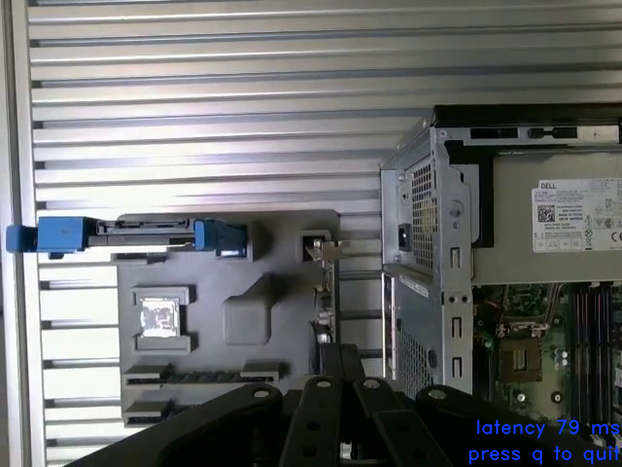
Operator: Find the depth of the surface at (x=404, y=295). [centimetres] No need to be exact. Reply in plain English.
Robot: 29cm, roughly.
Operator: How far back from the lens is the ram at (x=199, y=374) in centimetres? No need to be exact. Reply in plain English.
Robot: 37cm, roughly.
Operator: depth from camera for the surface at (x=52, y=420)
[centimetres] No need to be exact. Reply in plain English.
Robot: Its depth is about 38cm.
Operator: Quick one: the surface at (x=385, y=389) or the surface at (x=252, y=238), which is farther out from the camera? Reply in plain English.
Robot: I think the surface at (x=252, y=238).
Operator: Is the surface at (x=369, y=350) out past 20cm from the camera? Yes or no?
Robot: yes
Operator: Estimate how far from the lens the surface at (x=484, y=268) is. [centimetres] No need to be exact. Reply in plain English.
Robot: The surface at (x=484, y=268) sits about 22cm away.
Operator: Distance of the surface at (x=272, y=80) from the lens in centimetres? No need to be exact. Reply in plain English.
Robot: Close to 38cm.
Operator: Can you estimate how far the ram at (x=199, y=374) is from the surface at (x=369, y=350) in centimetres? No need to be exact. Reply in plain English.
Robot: My estimate is 17cm.
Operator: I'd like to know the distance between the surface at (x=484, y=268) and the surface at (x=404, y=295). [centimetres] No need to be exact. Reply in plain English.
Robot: Estimated: 8cm.
